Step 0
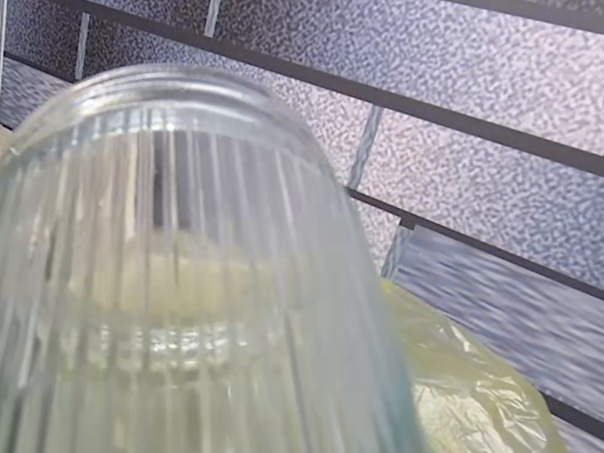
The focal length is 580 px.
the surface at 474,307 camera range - 54.5 centimetres
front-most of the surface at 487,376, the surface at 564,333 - the surface at 487,376
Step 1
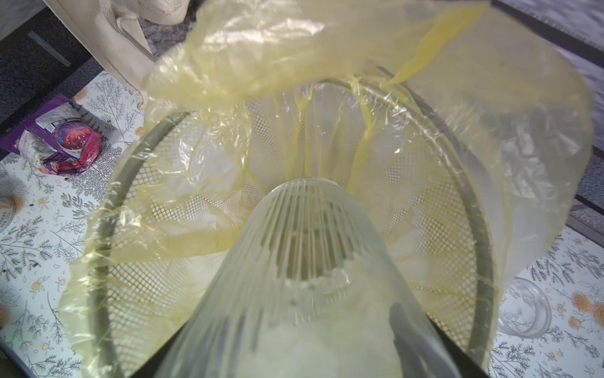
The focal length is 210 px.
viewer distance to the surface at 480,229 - 13.3 centimetres
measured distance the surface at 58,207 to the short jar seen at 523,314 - 85.8 centimetres
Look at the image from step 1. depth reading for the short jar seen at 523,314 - 36.8 centimetres
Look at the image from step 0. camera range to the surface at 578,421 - 53.0 centimetres
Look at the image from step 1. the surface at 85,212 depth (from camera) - 39.2 centimetres
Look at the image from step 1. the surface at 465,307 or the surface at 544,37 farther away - the surface at 544,37
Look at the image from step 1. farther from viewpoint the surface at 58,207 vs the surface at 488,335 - the surface at 58,207
